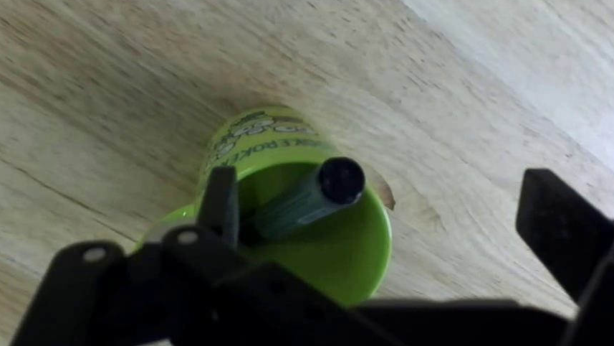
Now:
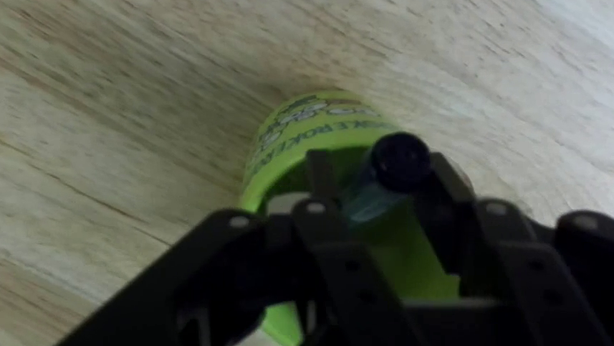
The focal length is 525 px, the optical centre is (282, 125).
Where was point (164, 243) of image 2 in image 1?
[120, 235]
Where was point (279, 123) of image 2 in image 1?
[232, 134]
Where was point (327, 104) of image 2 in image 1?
[274, 121]
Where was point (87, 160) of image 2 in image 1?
[53, 156]
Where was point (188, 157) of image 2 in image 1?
[147, 158]
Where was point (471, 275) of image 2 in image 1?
on the gripper
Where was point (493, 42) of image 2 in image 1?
[415, 74]
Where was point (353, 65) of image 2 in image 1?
[297, 86]
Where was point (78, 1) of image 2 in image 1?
[55, 14]
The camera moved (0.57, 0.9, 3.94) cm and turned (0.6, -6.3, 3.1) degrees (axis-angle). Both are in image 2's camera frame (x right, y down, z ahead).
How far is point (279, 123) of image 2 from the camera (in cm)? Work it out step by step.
Match in image 1: (232, 134)
Lens distortion: small
Corrected for the turn = (232, 134) rotated by (-0.6, 6.3, -3.1) degrees = (291, 141)
Disparity in y = 141 - 123 = 18 px
Pixels from centre = 141 - 125 = 16 px
Depth = (focal length * move down - pixels from centre * move ahead) / disparity = (525 * 0.9 - 16 * 3.94) / 18 = (472.5 - 63.04) / 18 = 409.46 / 18 = 22.7 cm
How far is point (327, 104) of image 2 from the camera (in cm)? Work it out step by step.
Match in image 1: (274, 121)
Lens distortion: small
Corrected for the turn = (274, 121) rotated by (-0.6, 6.3, -3.1) degrees = (332, 125)
Disparity in y = 125 - 104 = 21 px
Pixels from centre = 125 - 125 = 0 px
Depth = (focal length * move down - pixels from centre * move ahead) / disparity = (525 * 0.9 - 0 * 3.94) / 21 = (472.5 - 0) / 21 = 472.5 / 21 = 22.5 cm
